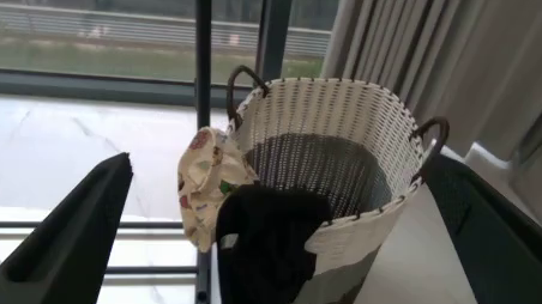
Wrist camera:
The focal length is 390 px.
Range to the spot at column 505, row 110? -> approx. 1.42 m
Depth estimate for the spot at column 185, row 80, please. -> approx. 1.53 m
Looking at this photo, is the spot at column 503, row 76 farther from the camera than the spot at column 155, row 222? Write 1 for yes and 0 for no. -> 1
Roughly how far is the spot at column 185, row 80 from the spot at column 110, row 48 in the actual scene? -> approx. 0.30 m
